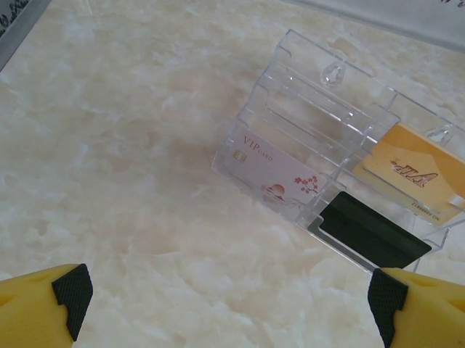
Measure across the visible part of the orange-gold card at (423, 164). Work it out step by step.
Physical size ≈ 5.6 cm
Opposite edges: (400, 202), (437, 144)
Size in pixels = √((437 - 400)² + (202 - 144)²) = 69 px
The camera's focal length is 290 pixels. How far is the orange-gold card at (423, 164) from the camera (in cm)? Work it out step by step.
Distance = focal length · physical size / size in pixels = 290 · 5.6 / 69 = 23.5 cm
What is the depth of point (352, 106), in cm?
33.9
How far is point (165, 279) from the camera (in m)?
0.237
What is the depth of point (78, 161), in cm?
26.6
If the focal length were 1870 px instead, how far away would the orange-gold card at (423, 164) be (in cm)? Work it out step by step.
Distance = focal length · physical size / size in pixels = 1870 · 5.6 / 69 = 151.8 cm
